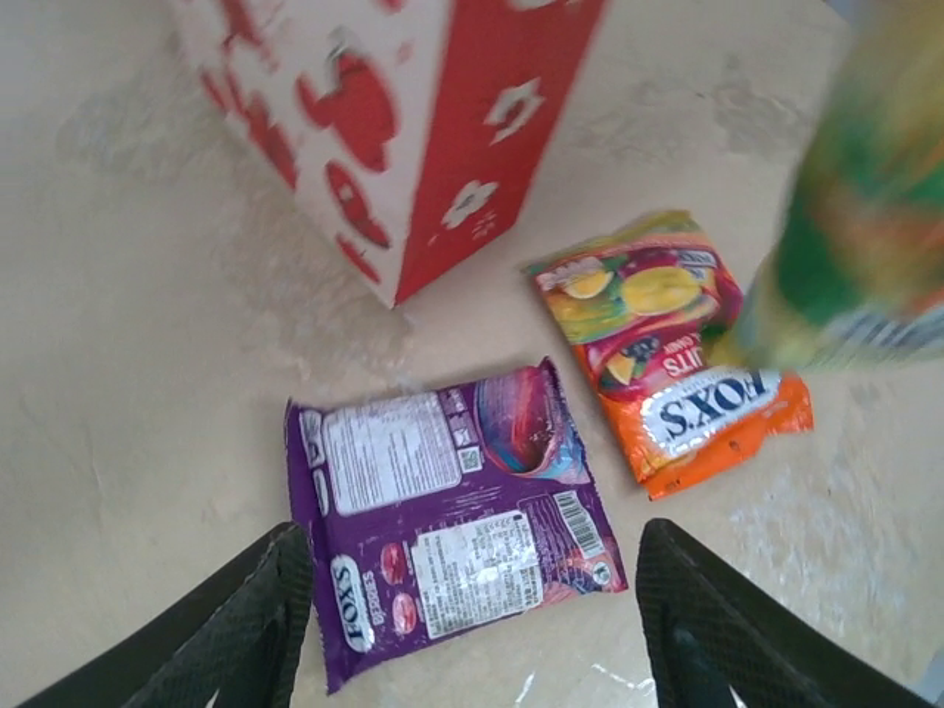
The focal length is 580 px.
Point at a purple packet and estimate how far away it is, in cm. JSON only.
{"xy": [443, 516], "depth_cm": 27.7}
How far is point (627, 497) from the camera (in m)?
0.329
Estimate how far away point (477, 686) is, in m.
0.280
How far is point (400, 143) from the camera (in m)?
0.232
